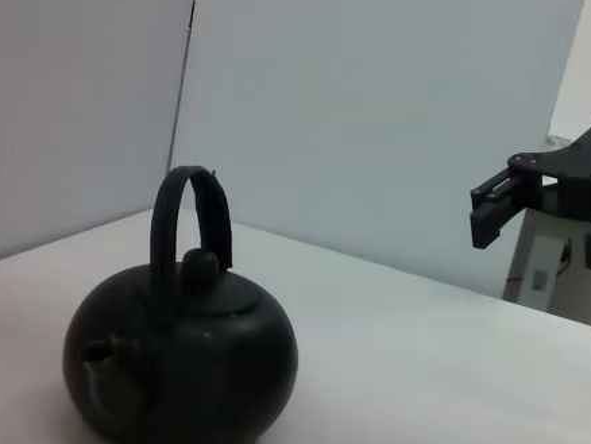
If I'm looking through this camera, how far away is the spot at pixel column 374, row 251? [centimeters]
89.9 cm

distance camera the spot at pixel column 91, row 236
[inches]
31.7 in

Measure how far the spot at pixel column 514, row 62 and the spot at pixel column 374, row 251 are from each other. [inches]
9.8 in

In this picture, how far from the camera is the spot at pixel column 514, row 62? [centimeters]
80.3 cm

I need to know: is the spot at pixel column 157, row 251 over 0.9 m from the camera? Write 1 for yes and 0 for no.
0

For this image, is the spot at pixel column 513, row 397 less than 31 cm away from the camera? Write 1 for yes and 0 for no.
0

